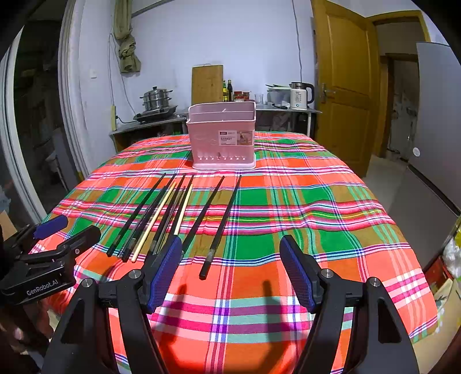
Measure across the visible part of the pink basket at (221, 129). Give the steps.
Actual size ≈ 13.7 cm
Edges: (189, 135), (254, 135)
Size in pixels = 254 − 189 = 65 px
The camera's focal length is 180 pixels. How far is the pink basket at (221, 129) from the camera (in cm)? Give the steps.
Depth = focal length × actual size ÷ size in pixels = 180 × 13.7 ÷ 65 = 37.9 cm
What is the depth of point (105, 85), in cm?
104.7
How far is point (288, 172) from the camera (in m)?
0.36
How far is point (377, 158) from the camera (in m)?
2.19
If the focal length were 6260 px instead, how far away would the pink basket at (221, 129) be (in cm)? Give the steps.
Depth = focal length × actual size ÷ size in pixels = 6260 × 13.7 ÷ 65 = 1319.4 cm
